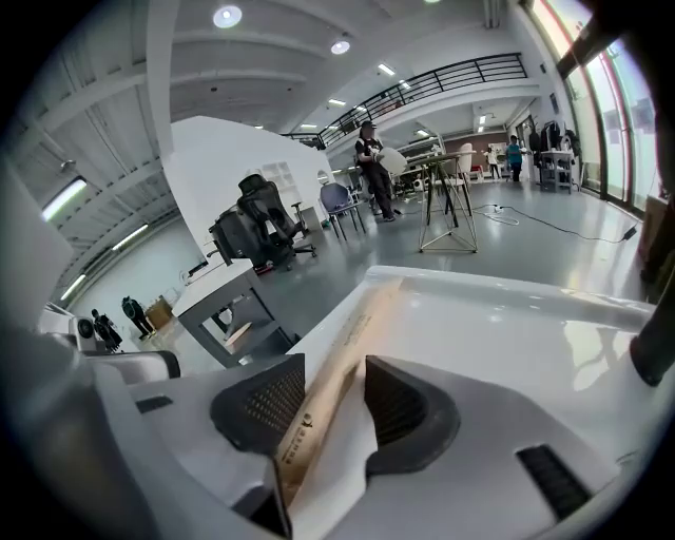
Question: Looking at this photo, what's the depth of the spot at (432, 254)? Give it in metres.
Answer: 1.08

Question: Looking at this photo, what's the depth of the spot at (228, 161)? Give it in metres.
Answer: 2.35

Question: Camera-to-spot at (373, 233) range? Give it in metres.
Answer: 1.99

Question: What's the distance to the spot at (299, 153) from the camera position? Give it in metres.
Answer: 3.62

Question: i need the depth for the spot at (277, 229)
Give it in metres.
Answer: 1.67

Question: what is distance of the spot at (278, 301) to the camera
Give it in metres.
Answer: 1.32

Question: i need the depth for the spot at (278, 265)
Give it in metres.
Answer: 2.24

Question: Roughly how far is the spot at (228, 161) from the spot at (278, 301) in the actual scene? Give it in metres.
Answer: 3.12

